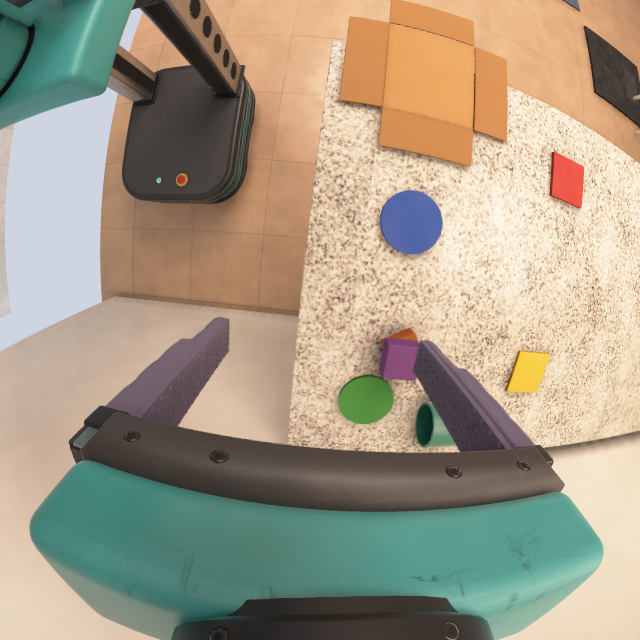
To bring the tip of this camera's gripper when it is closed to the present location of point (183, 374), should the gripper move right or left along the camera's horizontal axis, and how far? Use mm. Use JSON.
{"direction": "left", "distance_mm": 63}

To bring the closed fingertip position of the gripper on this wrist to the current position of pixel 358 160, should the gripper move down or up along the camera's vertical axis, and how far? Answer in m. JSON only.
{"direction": "up", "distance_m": 0.234}

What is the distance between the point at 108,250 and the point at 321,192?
1415 mm

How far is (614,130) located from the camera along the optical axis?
105.2cm

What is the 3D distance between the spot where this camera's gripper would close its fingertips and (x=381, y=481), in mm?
145

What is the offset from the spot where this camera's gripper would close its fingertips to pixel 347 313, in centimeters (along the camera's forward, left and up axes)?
(23.9, -3.7, 2.7)

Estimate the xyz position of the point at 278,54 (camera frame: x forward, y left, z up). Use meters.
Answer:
(1.043, 0.188, 1.201)

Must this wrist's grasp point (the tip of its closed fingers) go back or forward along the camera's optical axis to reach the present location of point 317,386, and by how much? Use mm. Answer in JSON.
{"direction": "forward", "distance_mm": 274}

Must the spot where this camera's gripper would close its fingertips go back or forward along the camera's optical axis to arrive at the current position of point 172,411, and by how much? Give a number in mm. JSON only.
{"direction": "back", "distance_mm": 91}

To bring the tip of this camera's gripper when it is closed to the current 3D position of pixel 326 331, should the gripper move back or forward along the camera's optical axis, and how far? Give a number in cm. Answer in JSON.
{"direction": "forward", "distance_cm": 24.7}

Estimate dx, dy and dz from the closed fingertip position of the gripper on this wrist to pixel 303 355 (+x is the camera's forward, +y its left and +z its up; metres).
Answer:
(0.258, 0.028, -0.036)

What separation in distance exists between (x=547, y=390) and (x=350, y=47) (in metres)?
0.689

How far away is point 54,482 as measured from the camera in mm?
334

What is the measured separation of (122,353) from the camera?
32.18 inches

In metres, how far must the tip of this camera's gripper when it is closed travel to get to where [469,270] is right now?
0.325

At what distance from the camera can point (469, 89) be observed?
0.339m

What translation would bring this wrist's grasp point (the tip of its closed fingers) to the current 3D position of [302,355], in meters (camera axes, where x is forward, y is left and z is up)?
(0.258, 0.029, -0.036)

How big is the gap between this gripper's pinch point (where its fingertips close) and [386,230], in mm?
256

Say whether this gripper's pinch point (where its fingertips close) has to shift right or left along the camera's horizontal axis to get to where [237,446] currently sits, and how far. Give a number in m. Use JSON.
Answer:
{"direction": "left", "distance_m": 0.023}

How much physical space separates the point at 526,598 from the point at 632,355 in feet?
2.761
